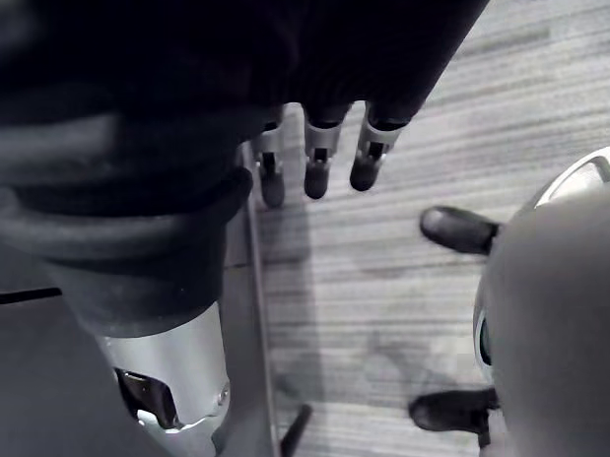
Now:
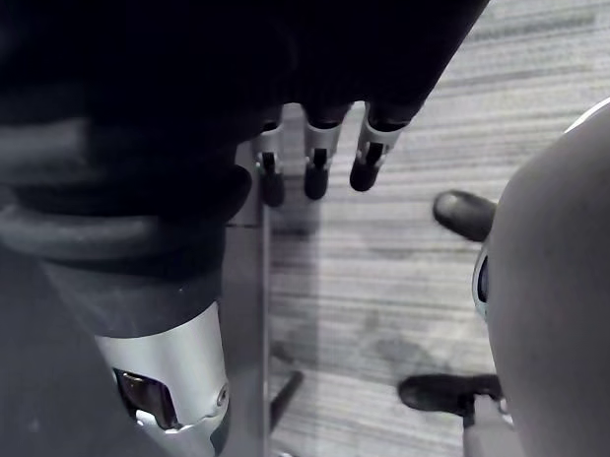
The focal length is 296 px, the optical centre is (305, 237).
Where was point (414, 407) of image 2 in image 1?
[427, 428]
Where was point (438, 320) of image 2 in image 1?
[439, 336]
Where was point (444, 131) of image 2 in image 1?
[421, 150]
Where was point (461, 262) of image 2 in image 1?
[455, 275]
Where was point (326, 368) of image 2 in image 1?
[333, 398]
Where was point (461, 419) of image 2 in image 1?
[476, 436]
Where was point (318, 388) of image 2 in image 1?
[327, 419]
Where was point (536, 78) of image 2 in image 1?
[501, 93]
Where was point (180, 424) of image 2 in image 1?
on the gripper
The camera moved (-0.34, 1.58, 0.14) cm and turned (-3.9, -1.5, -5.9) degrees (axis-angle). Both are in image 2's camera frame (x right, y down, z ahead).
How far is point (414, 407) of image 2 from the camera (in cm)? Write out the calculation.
Same point in image 1: (427, 428)
Lens distortion: small
Corrected for the turn = (427, 428) rotated by (3.9, 1.5, 5.9) degrees = (412, 414)
Parallax in y = 414 - 407 = 7 px, too small to triangulate
Estimated depth ≈ 56.3 cm
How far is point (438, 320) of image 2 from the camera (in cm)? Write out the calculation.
Same point in image 1: (439, 336)
Lens distortion: small
Corrected for the turn = (439, 336) rotated by (3.9, 1.5, 5.9) degrees = (436, 328)
Parallax in y = 328 - 320 = 8 px, too small to triangulate
Estimated depth ≈ 54.9 cm
